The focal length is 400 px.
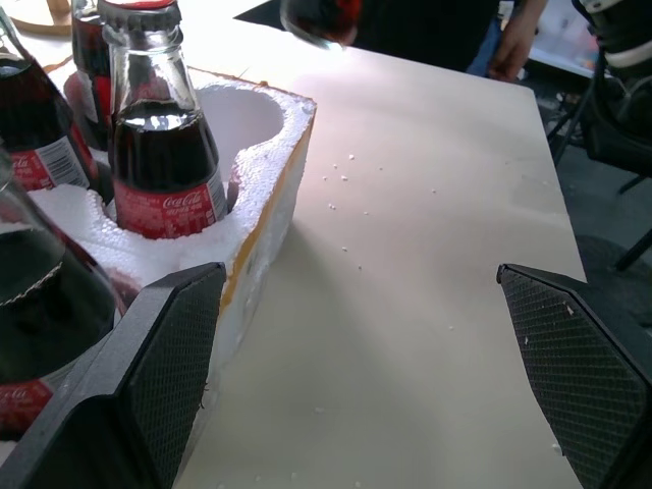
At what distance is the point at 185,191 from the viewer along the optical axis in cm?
18.1

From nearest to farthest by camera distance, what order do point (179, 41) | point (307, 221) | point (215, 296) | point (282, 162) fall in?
point (215, 296) < point (179, 41) < point (282, 162) < point (307, 221)

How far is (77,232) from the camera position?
17.9 cm

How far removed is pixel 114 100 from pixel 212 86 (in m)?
0.120

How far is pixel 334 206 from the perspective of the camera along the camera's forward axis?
35.6 centimetres

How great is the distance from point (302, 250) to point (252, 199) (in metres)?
0.114

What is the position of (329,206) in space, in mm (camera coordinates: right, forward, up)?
(4, 355, 36)

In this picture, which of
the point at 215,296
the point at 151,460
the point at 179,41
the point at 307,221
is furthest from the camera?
the point at 307,221

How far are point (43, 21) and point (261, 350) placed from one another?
0.492 meters

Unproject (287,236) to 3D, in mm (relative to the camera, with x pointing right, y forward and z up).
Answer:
(-30, 322, 8)

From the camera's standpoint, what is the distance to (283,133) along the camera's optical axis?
0.242m

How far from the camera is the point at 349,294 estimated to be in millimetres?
292

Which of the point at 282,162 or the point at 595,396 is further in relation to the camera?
the point at 282,162

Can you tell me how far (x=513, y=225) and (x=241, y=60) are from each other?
397 millimetres

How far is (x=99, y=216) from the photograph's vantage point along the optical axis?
186 mm

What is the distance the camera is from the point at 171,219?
184 mm

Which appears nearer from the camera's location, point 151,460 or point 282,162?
point 151,460

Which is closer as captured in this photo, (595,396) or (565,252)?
(595,396)

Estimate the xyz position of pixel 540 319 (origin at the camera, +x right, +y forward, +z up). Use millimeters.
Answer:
(45, 84, -15)

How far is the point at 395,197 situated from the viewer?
1.247ft

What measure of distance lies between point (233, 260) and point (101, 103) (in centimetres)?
15.1

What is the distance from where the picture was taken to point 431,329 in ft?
0.923

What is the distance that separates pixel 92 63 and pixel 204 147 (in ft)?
0.390
